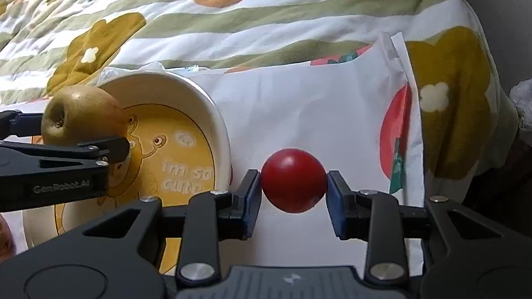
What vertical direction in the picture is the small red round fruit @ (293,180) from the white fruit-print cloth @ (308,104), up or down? down
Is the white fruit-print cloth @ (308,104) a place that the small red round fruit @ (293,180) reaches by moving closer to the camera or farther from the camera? farther
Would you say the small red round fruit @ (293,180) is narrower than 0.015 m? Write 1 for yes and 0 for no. 0
